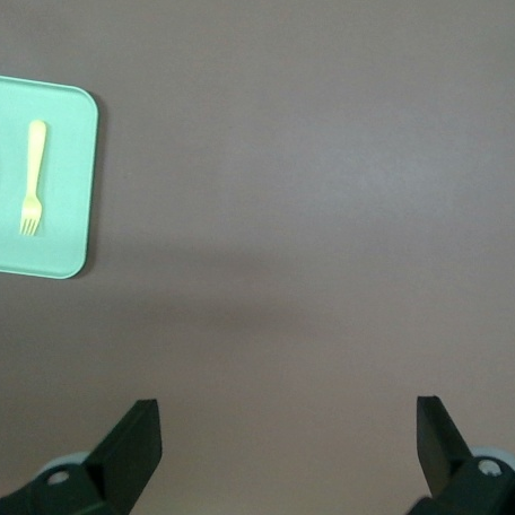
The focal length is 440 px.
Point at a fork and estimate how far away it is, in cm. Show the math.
Position in the image: (33, 176)
Edges: (29, 235), (39, 119)
Size in the image = sqrt((39 - 29)^2 + (235 - 119)^2) = 116 px
True size: about 16.1 cm
Distance from the camera = focal length * true size / size in the image = 440 * 16.1 / 116 = 61.1 cm
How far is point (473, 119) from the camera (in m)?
0.616
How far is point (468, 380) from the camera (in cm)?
65.3
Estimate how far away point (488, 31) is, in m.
0.605
